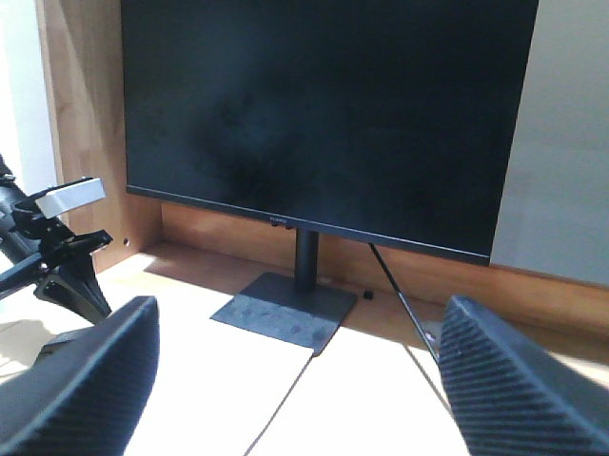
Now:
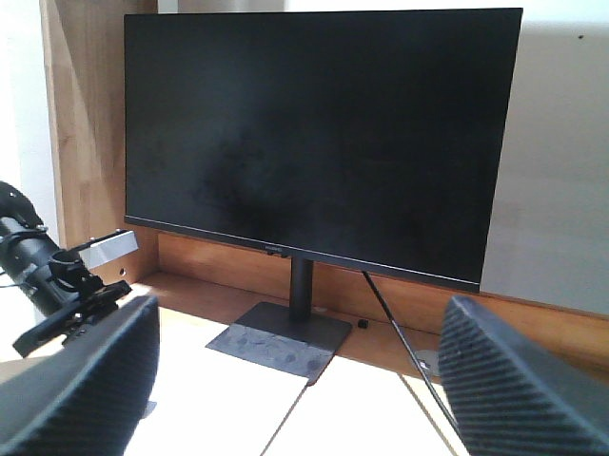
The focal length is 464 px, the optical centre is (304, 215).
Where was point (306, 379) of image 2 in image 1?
[312, 350]
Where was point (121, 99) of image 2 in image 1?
[119, 64]
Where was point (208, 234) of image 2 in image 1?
[211, 204]
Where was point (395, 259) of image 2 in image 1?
[402, 231]
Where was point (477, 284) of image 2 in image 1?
[487, 257]
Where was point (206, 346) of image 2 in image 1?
[211, 317]
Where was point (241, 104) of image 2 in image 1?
[243, 69]
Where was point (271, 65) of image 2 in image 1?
[275, 26]
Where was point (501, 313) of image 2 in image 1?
[510, 284]
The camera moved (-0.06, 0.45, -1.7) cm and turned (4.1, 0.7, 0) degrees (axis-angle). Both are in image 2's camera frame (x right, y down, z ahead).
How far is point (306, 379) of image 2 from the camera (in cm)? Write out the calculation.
Same point in image 1: (312, 350)
Lens distortion: small
Without the rotation = (312, 350) rotated by (-4.1, -0.7, 0) degrees = (306, 387)
Disparity in y = 387 - 379 = 8 px, too small to triangulate
Depth by eye ≈ 61.7 cm
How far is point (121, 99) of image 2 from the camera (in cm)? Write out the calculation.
Same point in image 1: (119, 64)
Lens distortion: small
Without the rotation = (119, 64) rotated by (-4.1, -0.7, 0) degrees = (116, 99)
Disparity in x = 116 - 121 = -5 px, too small to triangulate
Depth by eye ≈ 76.5 cm
